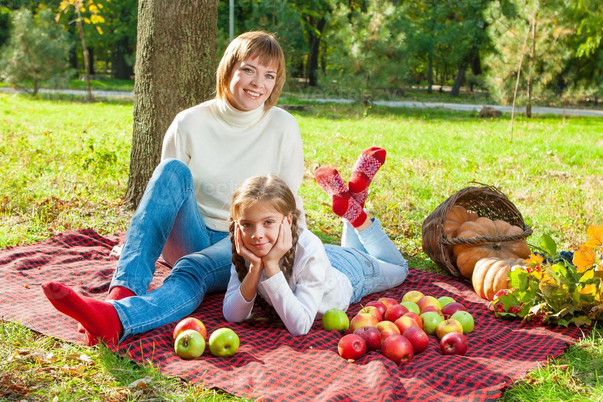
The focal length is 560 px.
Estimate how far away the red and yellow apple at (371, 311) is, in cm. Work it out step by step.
Edge pixels: (360, 310), (382, 319)
Actual size ≈ 13.8 cm
Size in pixels = √((382 - 360)² + (319 - 310)²) = 24 px
Distance from the camera = focal length · actual size / size in pixels = 560 · 13.8 / 24 = 322.0 cm
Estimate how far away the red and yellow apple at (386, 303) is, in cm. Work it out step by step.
Edge pixels: (377, 300), (398, 303)
Actual size ≈ 13.0 cm
Size in pixels = √((398 - 377)² + (303 - 300)²) = 21 px
Distance from the camera = focal length · actual size / size in pixels = 560 · 13.0 / 21 = 346.7 cm
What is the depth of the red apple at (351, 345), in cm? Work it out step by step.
Edge pixels: (337, 347), (366, 347)
Actual size ≈ 14.2 cm
Size in pixels = 366 - 337 = 29 px
Distance from the camera = focal length · actual size / size in pixels = 560 · 14.2 / 29 = 274.2 cm
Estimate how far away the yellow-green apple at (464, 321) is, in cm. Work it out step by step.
Edge pixels: (455, 312), (472, 331)
Actual size ≈ 14.3 cm
Size in pixels = √((472 - 455)² + (331 - 312)²) = 25 px
Distance from the camera = focal length · actual size / size in pixels = 560 · 14.3 / 25 = 320.3 cm
